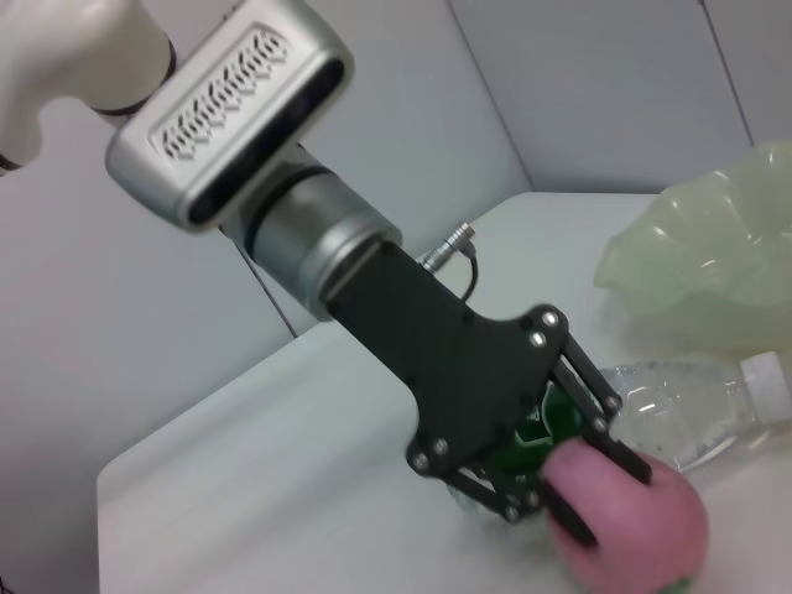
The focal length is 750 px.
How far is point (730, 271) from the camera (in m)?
0.524
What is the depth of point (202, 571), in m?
0.534
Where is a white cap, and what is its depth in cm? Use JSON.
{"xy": [762, 370], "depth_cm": 35.9}
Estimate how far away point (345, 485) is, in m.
0.541
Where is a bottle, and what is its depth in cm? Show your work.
Pixel: (686, 411)
Edge pixels: (696, 362), (704, 461)
Apparent size = √((704 - 696)² + (461 - 362)²) = 99 px
Real size ≈ 4.9 cm
Distance from the camera = focal length · real size / apparent size = 750 · 4.9 / 99 = 37.1 cm
